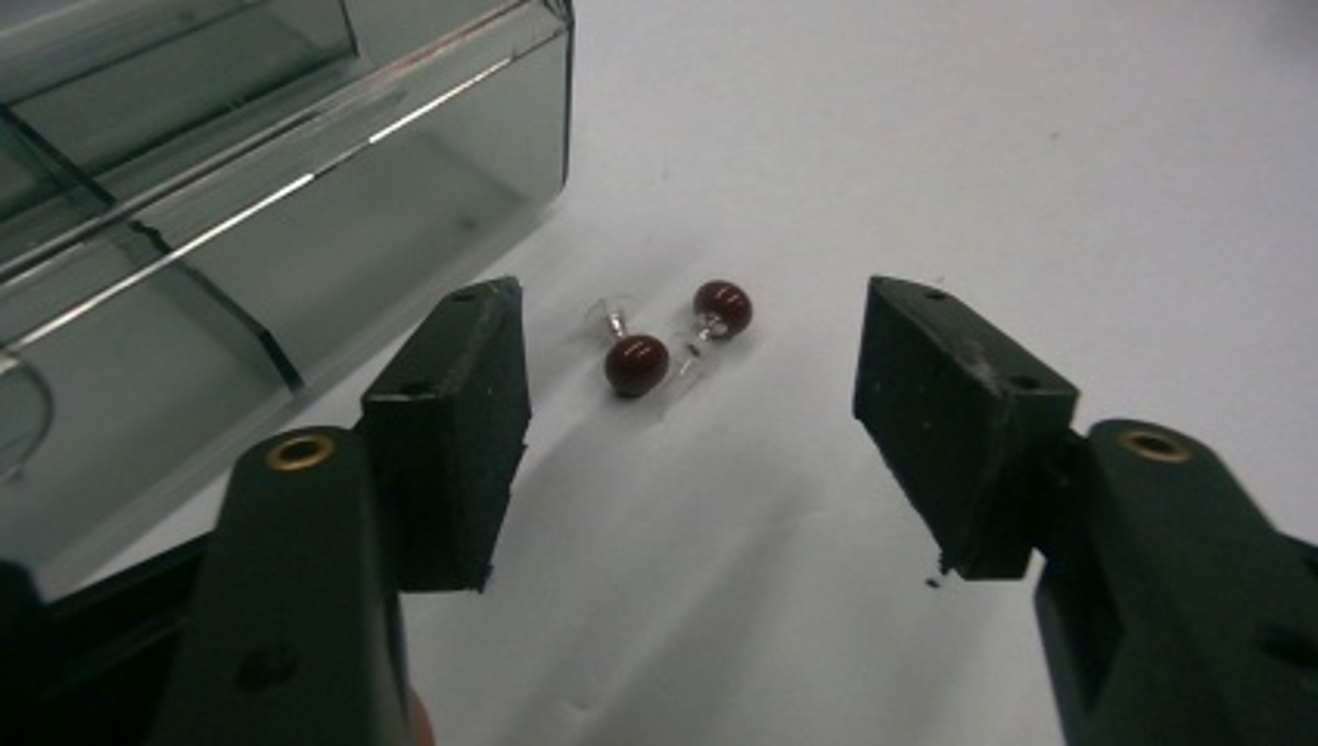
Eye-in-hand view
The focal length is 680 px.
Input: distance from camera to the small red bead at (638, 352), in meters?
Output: 0.116 meters
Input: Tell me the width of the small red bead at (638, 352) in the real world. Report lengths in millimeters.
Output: 10 millimeters
